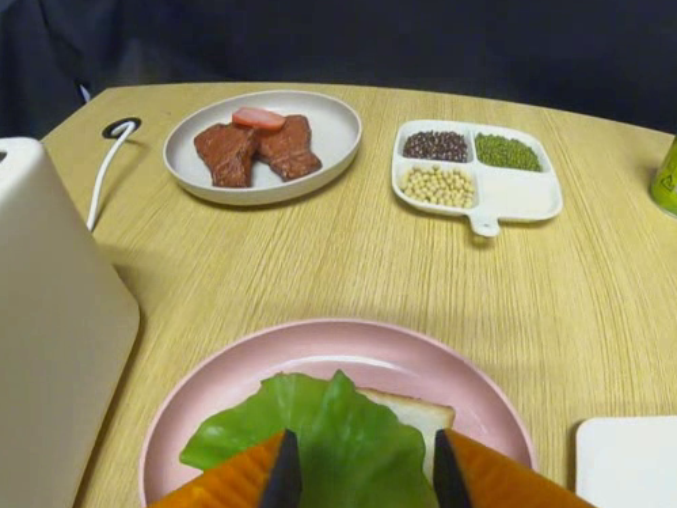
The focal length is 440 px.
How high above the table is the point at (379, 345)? about 2.3 centimeters
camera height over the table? about 25.5 centimeters
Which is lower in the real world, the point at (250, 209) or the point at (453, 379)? the point at (250, 209)
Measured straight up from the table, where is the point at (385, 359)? about 1.6 centimeters
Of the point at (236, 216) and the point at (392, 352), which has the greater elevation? the point at (392, 352)
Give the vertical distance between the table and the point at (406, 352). about 2.4 centimeters
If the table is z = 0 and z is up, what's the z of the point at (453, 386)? about 2.0 centimeters
